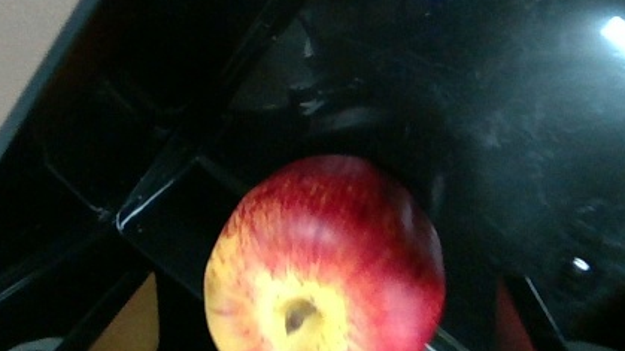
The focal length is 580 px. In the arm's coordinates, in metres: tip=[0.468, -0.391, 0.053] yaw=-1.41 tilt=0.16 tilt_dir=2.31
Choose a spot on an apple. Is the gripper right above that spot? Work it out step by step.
Apple: pixel (324, 281)
Going straight down, the gripper lands at: (326, 310)
Gap right in the picture ≈ 0.001 m
Gap up in the picture ≈ 0.013 m
Picture right, in the arm's axes = (cos(yaw), sin(yaw)) = (cos(-1.41), sin(-1.41)) = (0.160, -0.987)
Picture up, in the arm's axes = (-sin(yaw), cos(yaw)) = (0.987, 0.160)
Move = gap right × picture right + gap up × picture up = 0.001 × (0.160, -0.987) + 0.013 × (0.987, 0.160) = (0.013, 0.001) m
Goal = tip + move = (0.468, -0.391) + (0.013, 0.001) = (0.481, -0.390) m
Length of the move = √(0.013² + 0.001²) = 0.013 m
Lined up (within 0.02 m)? 0.013 < 0.02, so yes
